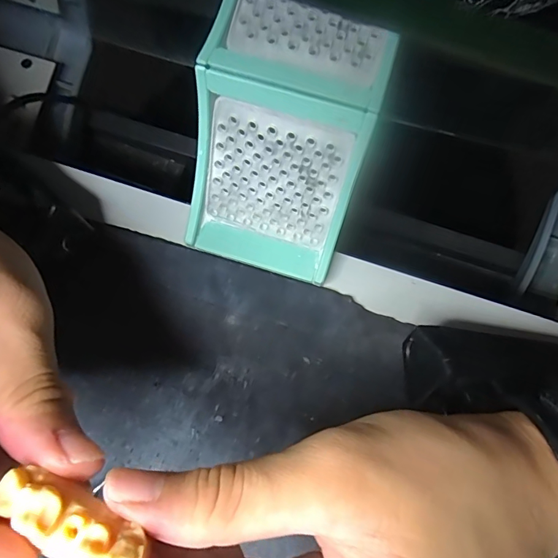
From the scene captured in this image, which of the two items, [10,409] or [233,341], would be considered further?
[233,341]

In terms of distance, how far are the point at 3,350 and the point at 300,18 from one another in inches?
6.52

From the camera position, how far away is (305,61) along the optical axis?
179 millimetres

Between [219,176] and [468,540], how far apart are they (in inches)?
6.76

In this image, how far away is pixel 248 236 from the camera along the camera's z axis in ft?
0.74

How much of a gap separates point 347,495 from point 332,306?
123mm

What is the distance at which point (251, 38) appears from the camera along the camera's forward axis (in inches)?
7.05

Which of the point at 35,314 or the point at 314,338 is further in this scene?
the point at 314,338

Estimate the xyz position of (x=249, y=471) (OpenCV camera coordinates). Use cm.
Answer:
(-0.8, 5.0, 11.3)

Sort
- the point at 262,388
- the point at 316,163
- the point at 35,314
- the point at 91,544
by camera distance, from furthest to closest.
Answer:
the point at 262,388 → the point at 316,163 → the point at 35,314 → the point at 91,544

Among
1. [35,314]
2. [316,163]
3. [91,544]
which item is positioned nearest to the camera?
[91,544]

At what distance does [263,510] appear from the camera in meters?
0.11

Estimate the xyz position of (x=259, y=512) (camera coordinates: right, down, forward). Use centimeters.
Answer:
(-0.5, 5.8, 10.8)

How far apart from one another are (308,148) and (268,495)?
0.462 ft

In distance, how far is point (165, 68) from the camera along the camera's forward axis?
0.53m

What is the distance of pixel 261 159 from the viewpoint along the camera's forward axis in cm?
20.0

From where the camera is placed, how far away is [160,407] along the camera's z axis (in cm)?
21.4

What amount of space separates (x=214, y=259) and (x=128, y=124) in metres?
0.18

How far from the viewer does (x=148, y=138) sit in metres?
0.35

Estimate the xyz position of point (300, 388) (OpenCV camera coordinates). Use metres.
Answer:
(0.011, 0.054, 0.215)

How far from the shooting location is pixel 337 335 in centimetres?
22.0

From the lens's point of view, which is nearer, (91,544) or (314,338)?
(91,544)

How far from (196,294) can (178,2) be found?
296 mm
